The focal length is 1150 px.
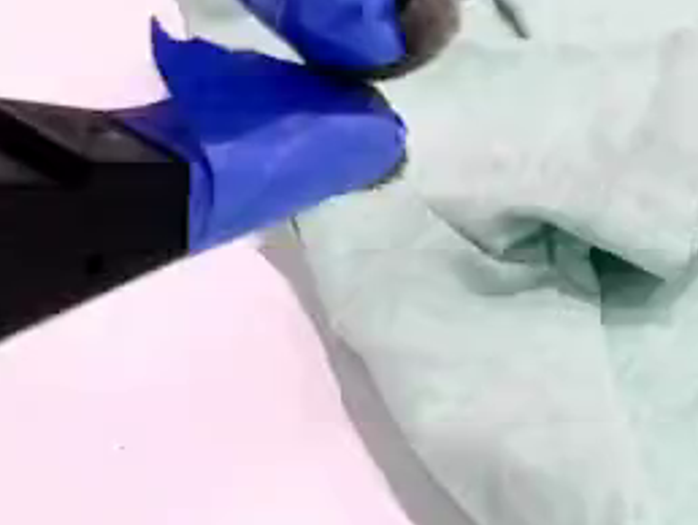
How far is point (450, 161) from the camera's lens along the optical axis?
0.701 feet

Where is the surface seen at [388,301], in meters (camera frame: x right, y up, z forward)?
(0.006, -0.006, 0.178)

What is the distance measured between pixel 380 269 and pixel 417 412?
3.9 cm

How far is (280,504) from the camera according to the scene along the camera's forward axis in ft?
0.524

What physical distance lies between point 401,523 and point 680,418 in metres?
0.040

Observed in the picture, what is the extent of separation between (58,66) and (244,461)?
0.171 meters

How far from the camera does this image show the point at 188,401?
0.181m

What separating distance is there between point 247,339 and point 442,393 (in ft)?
0.148

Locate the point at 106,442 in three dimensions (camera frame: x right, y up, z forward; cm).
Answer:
(-3.3, -2.7, 17.7)

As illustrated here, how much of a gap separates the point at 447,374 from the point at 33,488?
59mm

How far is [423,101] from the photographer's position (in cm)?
23.4

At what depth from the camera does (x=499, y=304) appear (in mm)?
175

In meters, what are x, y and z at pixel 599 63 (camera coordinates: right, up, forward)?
(0.051, 0.045, 0.232)

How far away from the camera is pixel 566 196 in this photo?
0.621 ft

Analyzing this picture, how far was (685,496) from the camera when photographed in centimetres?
14.6

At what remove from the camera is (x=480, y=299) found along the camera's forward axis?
17.7 centimetres

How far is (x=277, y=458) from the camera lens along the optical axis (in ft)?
0.547

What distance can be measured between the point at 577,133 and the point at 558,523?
10.2 centimetres
